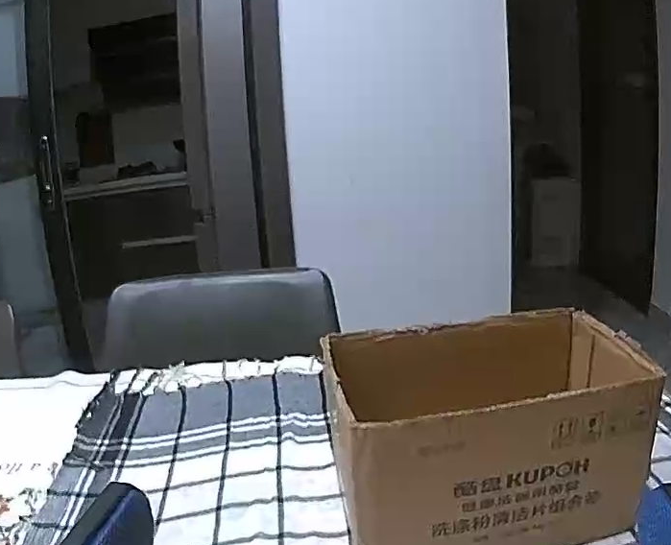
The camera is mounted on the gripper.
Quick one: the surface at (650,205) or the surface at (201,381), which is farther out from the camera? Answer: the surface at (650,205)
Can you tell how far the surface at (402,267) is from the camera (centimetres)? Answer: 162.0 centimetres
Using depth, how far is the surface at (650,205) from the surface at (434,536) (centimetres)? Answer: 283.0 centimetres
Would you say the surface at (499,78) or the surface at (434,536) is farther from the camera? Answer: the surface at (499,78)
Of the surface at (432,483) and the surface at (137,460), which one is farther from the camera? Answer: the surface at (137,460)
